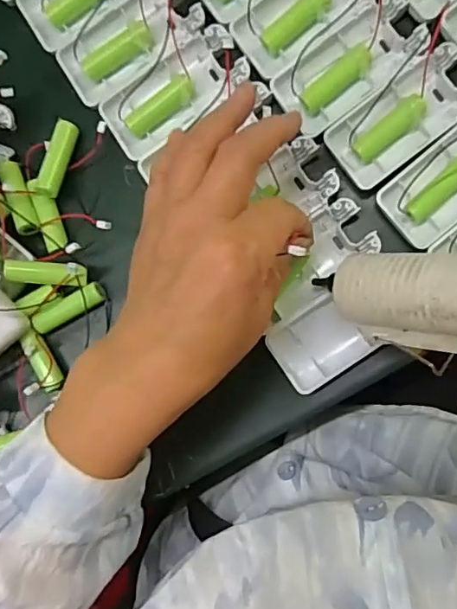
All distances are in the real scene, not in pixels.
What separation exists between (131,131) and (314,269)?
0.488ft

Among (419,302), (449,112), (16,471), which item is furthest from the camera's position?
(449,112)

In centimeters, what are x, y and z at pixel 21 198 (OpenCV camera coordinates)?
(-13.3, -6.8, 36.4)

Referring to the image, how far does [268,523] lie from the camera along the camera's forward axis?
245 mm

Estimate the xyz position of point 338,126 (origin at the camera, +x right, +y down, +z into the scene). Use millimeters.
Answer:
(70, -110, 333)

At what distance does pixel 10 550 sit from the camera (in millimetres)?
266

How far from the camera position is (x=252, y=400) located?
1.151 ft

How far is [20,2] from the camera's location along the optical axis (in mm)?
371

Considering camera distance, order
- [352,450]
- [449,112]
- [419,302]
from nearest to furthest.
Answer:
[419,302] → [449,112] → [352,450]

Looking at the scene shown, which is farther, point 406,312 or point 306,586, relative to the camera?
point 406,312

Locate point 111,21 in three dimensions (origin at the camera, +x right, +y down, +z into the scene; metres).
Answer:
(-0.073, -0.179, 0.358)

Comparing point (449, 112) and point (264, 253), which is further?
point (449, 112)

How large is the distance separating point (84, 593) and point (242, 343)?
163mm

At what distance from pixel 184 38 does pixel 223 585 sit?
1.041 feet

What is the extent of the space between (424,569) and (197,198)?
19.8 centimetres

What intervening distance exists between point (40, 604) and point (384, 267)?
9.76 inches

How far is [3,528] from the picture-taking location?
0.266m

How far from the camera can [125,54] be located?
14.16 inches

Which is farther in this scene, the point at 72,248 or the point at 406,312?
the point at 72,248

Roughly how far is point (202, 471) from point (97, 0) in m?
0.313

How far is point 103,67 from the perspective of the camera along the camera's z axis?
1.190ft

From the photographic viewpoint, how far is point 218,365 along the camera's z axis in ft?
0.887

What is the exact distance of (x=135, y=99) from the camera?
35.6 cm
